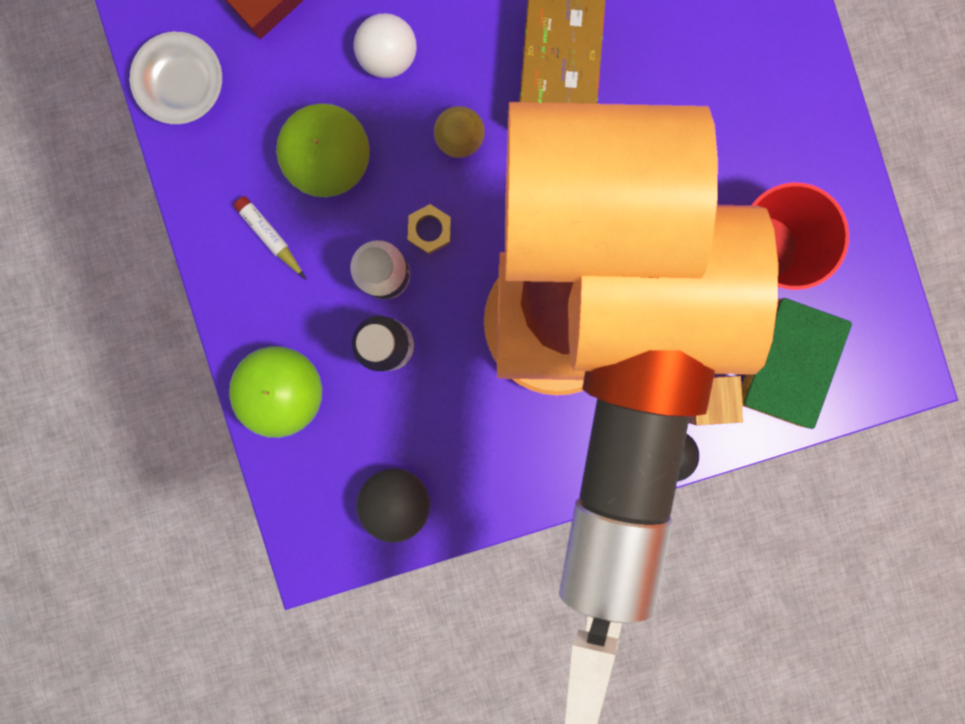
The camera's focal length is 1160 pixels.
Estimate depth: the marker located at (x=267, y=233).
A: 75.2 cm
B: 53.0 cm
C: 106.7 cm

C

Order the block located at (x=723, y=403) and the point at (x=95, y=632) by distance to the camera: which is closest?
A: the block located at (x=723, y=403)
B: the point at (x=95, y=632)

A

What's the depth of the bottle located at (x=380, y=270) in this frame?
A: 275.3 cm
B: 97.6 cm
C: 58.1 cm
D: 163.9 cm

B

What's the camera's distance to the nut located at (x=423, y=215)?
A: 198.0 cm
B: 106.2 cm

B

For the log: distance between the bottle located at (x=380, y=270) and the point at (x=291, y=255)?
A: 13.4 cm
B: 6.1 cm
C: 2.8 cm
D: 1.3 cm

A

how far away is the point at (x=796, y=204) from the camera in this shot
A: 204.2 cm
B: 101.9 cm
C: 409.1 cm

B

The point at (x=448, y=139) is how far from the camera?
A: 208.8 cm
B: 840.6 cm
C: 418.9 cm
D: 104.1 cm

D

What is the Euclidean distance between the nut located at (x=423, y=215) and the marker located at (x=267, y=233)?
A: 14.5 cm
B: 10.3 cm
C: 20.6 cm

A

